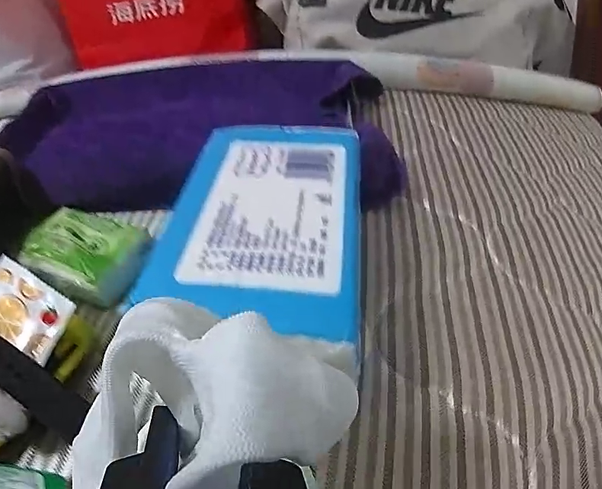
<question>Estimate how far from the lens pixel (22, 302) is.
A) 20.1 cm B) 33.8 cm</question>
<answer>A)</answer>
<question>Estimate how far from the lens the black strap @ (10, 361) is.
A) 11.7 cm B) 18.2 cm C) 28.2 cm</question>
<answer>B)</answer>
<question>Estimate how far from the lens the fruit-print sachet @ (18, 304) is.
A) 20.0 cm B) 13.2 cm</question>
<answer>A)</answer>
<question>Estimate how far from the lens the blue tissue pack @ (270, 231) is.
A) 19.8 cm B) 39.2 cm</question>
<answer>A)</answer>
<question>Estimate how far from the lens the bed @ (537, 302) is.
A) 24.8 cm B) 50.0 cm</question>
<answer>A)</answer>
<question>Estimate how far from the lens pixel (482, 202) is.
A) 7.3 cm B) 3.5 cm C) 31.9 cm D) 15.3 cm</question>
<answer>C)</answer>
